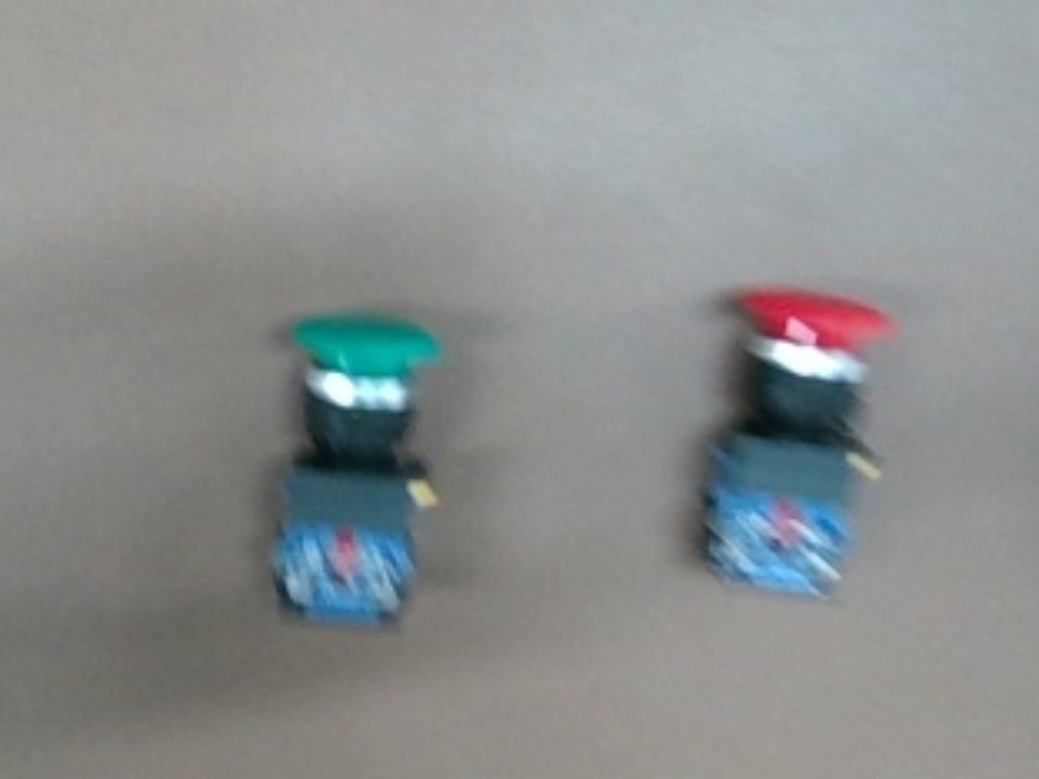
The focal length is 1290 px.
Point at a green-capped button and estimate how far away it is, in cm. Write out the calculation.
Pixel: (354, 344)
Edges: (297, 339), (436, 349)
Size in the image = √((436 − 297)² + (349 − 339)²) = 139 px
Actual size ≈ 3.6 cm
Depth = focal length × actual size ÷ size in the image = 1290 × 3.6 ÷ 139 = 33.4 cm
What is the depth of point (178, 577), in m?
0.37
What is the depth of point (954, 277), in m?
0.36
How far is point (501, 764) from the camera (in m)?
0.38
